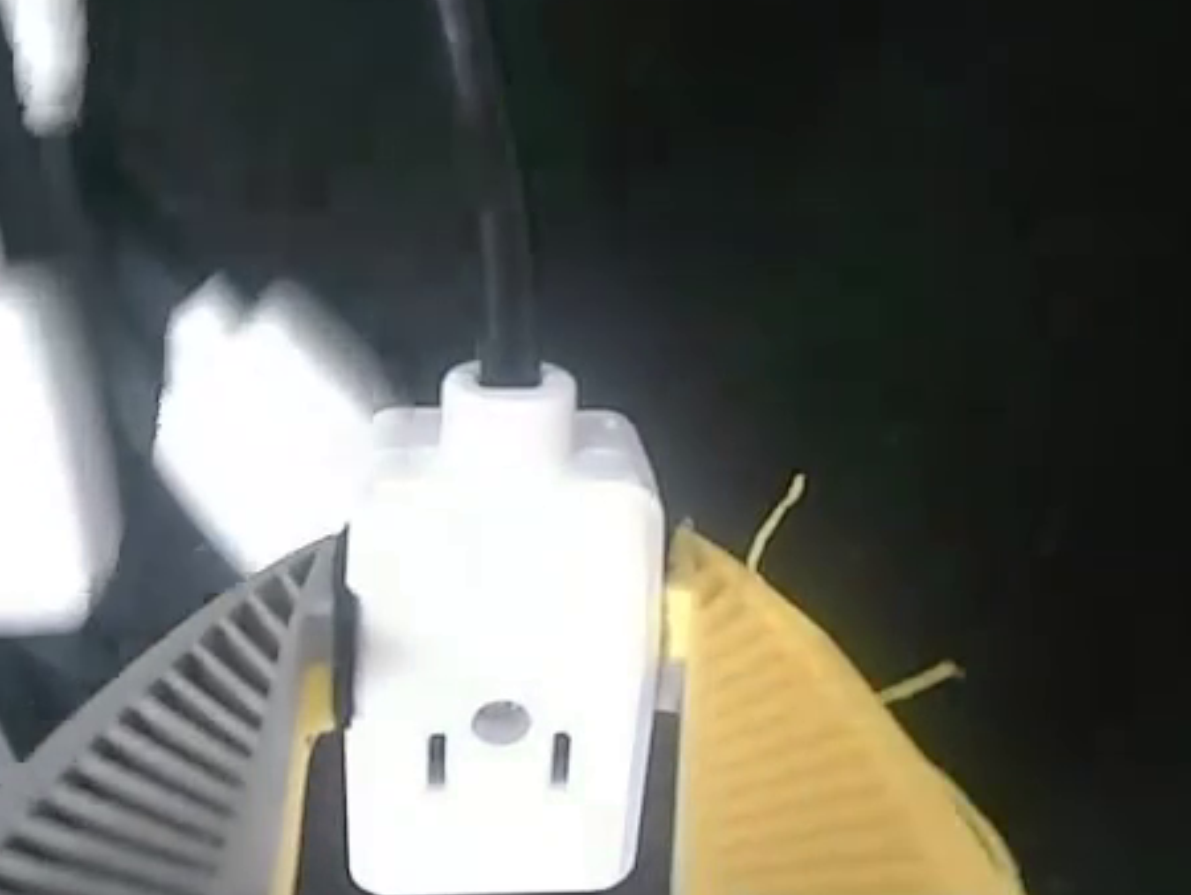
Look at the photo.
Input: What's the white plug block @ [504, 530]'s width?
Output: 3.1 centimeters
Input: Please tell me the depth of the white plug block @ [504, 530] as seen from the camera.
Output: 12.1 centimeters
